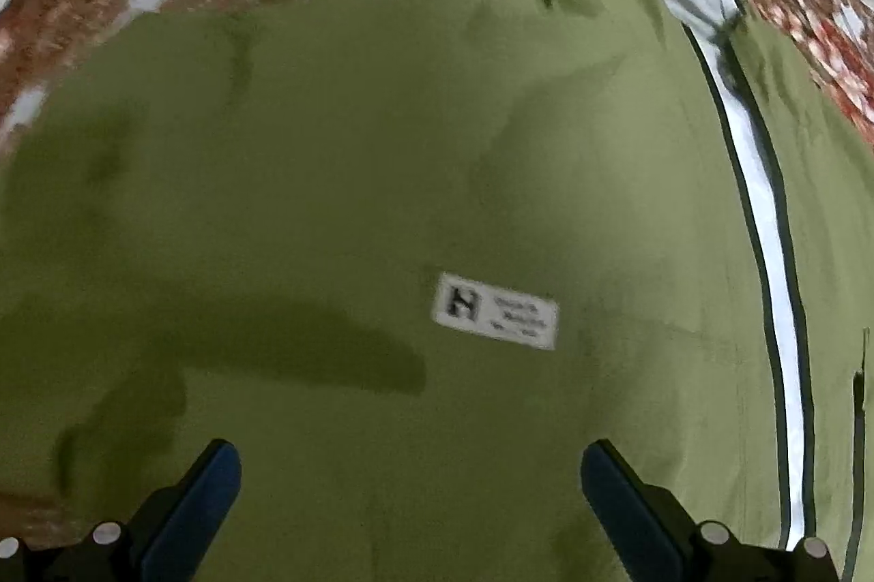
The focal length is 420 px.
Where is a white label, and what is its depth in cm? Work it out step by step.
Location: (495, 311)
Endpoints: (435, 297), (557, 328)
Span in pixels = √((557 − 435)² + (328 − 297)²) = 126 px
Physical span ≈ 4.9 cm
Distance from the camera = focal length × physical span ÷ span in pixels = 420 × 4.9 ÷ 126 = 16.3 cm
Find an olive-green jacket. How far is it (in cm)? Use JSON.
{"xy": [345, 195], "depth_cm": 16.4}
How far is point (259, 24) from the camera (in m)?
0.191
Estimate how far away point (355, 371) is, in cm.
14.9
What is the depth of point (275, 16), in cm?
19.3
